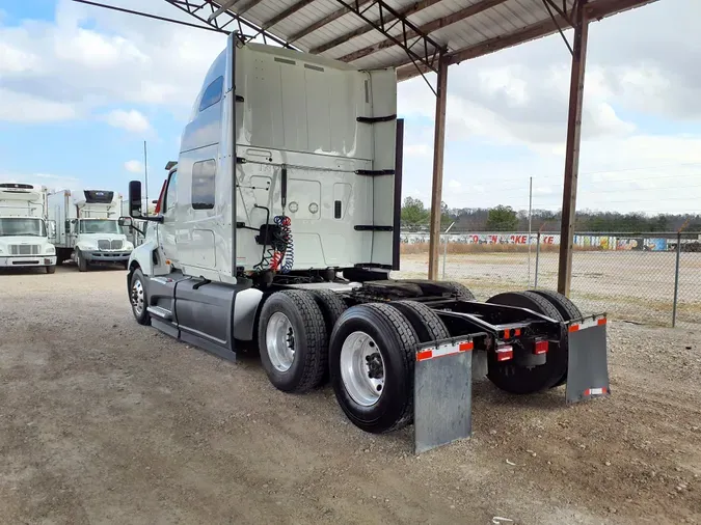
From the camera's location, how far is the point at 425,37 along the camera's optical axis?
10.1 metres

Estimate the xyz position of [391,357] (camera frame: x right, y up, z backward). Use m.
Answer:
(0.30, -0.71, -3.85)

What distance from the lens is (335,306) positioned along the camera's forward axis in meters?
5.22

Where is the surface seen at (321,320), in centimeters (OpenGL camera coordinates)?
(-28, -56, -504)

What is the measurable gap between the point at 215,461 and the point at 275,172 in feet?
11.9

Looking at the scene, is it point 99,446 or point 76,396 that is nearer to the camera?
point 99,446

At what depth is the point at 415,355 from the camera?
3.69m

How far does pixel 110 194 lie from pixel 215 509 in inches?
780

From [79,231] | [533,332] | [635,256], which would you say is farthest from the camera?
[635,256]

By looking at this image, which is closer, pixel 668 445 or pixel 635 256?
pixel 668 445

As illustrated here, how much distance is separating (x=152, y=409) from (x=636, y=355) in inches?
227

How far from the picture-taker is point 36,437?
4.04 m

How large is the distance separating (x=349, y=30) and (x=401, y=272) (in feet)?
28.2

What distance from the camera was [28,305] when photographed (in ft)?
34.7

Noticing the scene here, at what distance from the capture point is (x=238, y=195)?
6035 mm

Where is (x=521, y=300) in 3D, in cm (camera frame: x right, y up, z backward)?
(169, -37, -510)

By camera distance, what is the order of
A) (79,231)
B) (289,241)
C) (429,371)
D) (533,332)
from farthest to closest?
(79,231) > (289,241) > (533,332) > (429,371)

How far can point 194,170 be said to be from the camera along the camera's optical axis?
22.2 feet

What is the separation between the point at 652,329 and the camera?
823 cm

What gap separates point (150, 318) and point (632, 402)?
23.0ft

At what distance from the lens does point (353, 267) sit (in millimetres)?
7109

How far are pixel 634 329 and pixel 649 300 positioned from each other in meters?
4.35
